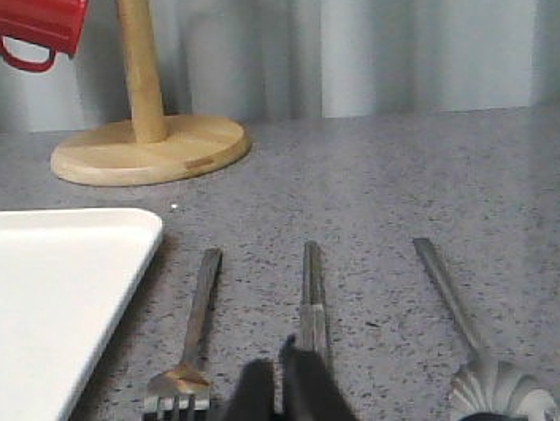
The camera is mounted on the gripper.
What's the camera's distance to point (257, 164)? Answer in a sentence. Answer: It's about 56.4 cm away.
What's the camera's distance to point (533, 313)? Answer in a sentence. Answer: It's about 34.4 cm away.
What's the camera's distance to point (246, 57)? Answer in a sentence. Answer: It's about 66.5 cm away.
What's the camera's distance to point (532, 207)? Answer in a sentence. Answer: It's about 45.6 cm away.
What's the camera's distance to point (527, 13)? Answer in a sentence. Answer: It's about 64.4 cm away.
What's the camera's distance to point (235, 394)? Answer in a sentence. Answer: It's about 10.0 cm away.
